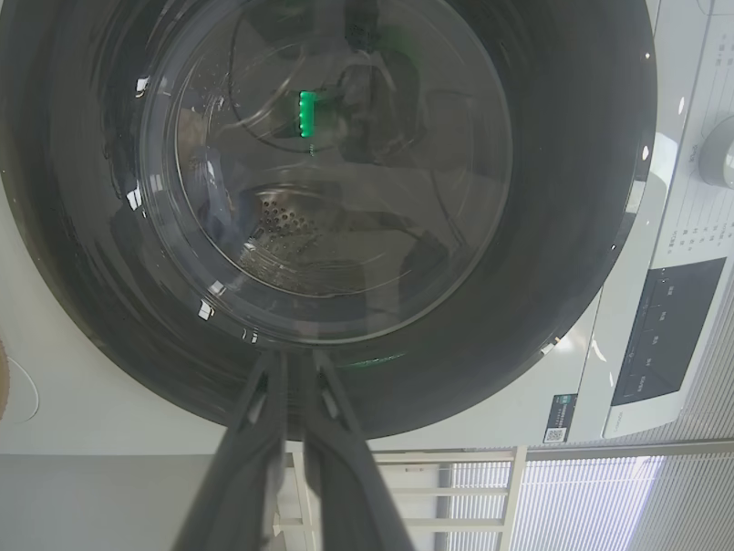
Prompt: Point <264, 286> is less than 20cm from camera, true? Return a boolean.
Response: False

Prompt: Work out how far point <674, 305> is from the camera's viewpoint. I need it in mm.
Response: Point <674, 305> sits about 450mm away.

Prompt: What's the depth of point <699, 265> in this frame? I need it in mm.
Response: Maybe 439mm.

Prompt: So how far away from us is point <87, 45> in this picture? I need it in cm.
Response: About 29.5cm.

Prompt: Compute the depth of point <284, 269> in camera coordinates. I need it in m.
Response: Somewhere near 0.419m.

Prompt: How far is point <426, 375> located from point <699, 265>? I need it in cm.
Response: It comes to 26.8cm.

